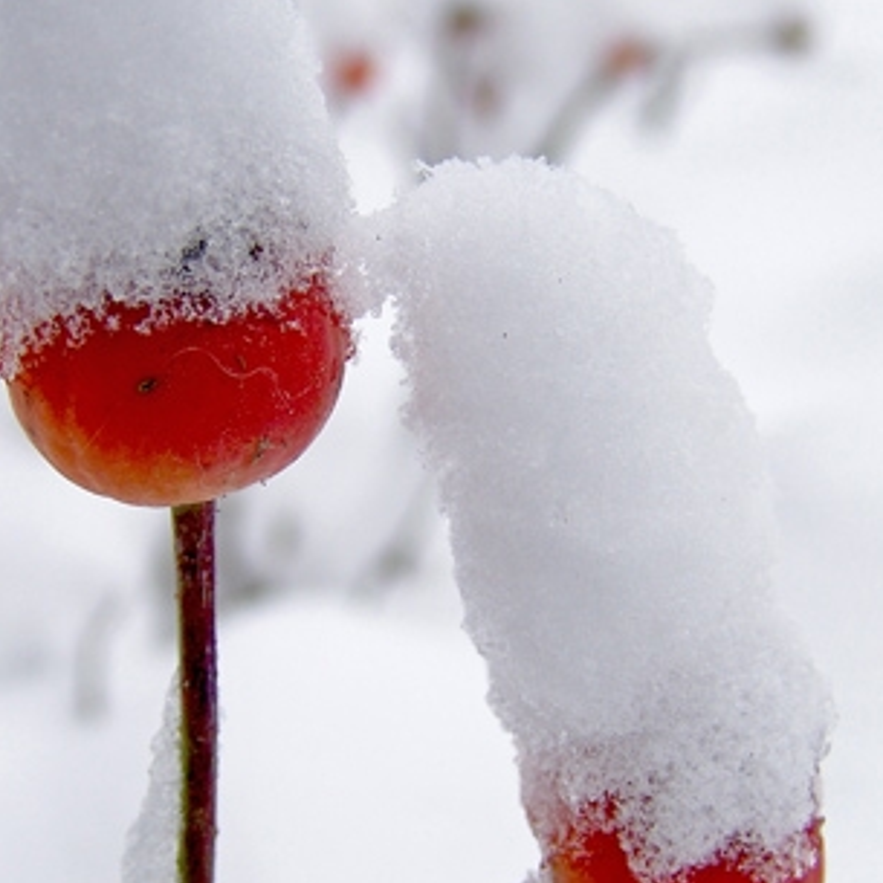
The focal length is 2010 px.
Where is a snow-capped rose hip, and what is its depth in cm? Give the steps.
Location: (183, 395)
Edges: (21, 421), (343, 366)
Apparent size = √((343 − 21)² + (421 − 366)²) = 327 px
Real size ≈ 1.4 cm
Distance from the camera = focal length × real size / apparent size = 2010 × 1.4 / 327 = 8.6 cm
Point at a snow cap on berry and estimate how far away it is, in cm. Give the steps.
Location: (603, 513)
Edges: (482, 166), (719, 849)
Apparent size = √((719 − 482)² + (849 − 166)²) = 723 px
Real size ≈ 3.5 cm
Distance from the camera = focal length × real size / apparent size = 2010 × 3.5 / 723 = 9.7 cm
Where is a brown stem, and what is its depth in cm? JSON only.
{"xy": [195, 719], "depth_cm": 9.9}
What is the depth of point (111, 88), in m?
0.084
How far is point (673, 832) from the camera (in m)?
0.096
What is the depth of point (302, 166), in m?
0.088
